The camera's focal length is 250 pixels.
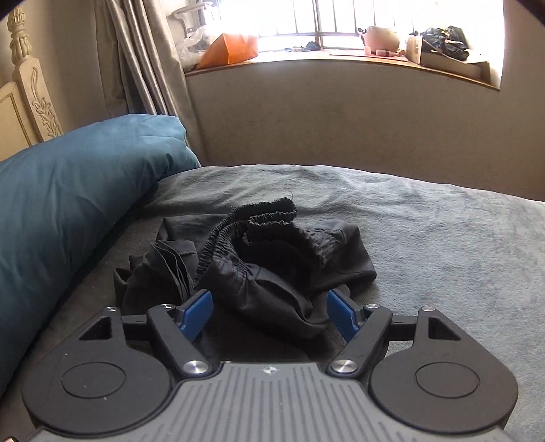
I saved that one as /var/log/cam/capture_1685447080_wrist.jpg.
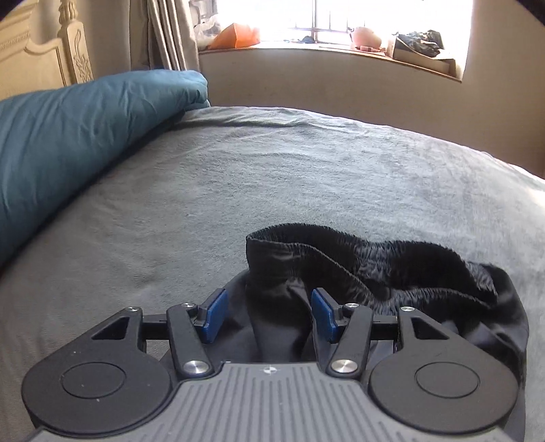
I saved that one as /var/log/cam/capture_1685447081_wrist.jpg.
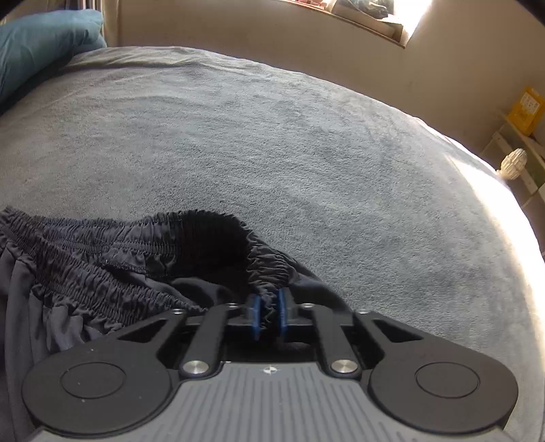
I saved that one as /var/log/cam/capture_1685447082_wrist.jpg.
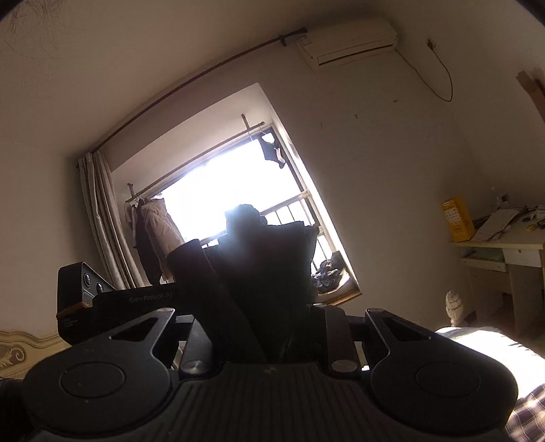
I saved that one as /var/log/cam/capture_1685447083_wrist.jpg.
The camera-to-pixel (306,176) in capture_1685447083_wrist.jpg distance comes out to 68 inches.
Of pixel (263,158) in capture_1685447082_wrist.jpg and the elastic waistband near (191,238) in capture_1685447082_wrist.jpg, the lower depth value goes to the elastic waistband near (191,238) in capture_1685447082_wrist.jpg.
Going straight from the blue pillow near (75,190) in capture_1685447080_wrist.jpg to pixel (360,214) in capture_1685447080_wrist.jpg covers 15 inches.
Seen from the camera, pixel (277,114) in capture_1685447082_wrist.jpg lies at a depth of 13 inches.
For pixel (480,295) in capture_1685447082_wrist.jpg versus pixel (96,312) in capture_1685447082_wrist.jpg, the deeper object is pixel (480,295) in capture_1685447082_wrist.jpg.
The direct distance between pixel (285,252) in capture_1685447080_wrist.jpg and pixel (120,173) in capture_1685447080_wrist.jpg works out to 11 inches.
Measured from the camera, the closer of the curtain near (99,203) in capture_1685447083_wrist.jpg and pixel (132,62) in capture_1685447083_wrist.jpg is pixel (132,62) in capture_1685447083_wrist.jpg.
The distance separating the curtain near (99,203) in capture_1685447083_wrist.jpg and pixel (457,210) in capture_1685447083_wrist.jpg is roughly 98 inches.
